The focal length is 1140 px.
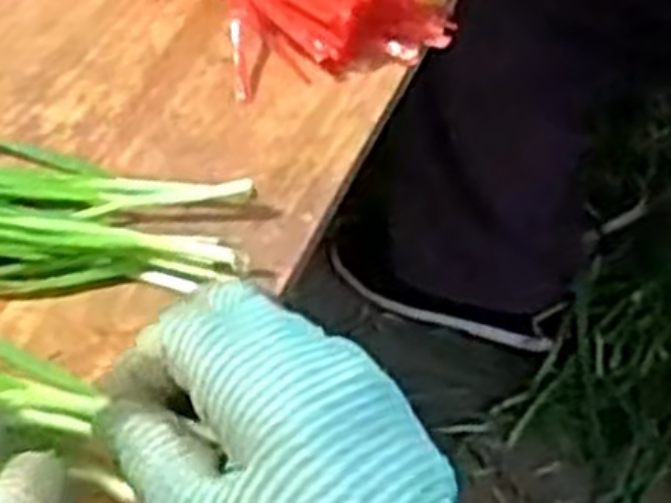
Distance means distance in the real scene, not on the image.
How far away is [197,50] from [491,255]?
63.9cm

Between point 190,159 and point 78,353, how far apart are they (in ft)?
0.39

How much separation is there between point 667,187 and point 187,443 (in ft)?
3.15

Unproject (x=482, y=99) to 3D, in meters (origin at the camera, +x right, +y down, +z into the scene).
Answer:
(0.133, -0.144, 1.106)

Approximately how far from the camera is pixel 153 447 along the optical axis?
31.5 cm

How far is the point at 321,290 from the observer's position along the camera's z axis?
1.25 meters

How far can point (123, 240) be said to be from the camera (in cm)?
43.3

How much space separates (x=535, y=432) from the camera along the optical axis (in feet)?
3.73

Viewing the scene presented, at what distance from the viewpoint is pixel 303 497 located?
0.30 m

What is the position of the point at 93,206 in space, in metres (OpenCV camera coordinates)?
(-0.099, -0.018, 0.456)

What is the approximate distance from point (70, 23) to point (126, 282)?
19.3cm

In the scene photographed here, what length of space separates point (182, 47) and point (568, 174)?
64.3 cm

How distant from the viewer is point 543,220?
44.86 inches

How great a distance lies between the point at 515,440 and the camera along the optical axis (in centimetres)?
113.8

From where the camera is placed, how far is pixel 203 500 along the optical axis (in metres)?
0.30

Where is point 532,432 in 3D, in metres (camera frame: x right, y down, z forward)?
(0.177, 0.167, 1.138)

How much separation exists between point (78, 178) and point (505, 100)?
0.69 m

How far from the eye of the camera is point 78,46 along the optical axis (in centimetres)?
56.0
